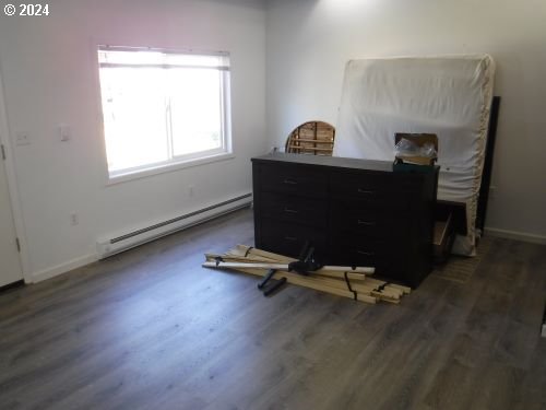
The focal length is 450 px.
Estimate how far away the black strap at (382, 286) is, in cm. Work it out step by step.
Endpoints: (375, 291), (389, 282)
Physical span ≈ 12.0 cm
Span in pixels = sqrt((389 - 375)^2 + (291 - 282)^2) = 17 px
Depth = focal length * physical span / span in pixels = 450 * 12.0 / 17 = 317.6 cm
